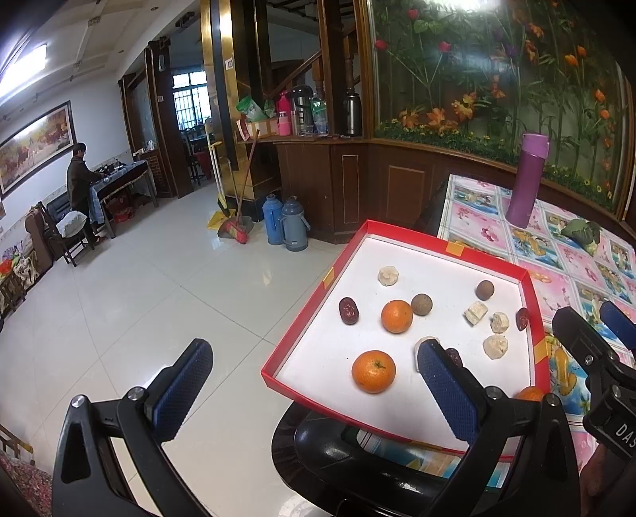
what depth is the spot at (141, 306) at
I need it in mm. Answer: About 1383 millimetres from the camera.
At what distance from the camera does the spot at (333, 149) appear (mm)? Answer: 1334 millimetres.
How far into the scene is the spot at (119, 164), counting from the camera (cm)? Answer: The spot at (119, 164) sits about 273.8 centimetres away.
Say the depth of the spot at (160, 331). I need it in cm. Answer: I'd say 121.3 centimetres.
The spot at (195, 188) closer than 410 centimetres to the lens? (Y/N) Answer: Y
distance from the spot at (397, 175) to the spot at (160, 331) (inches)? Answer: Around 67.1 inches, point to point.
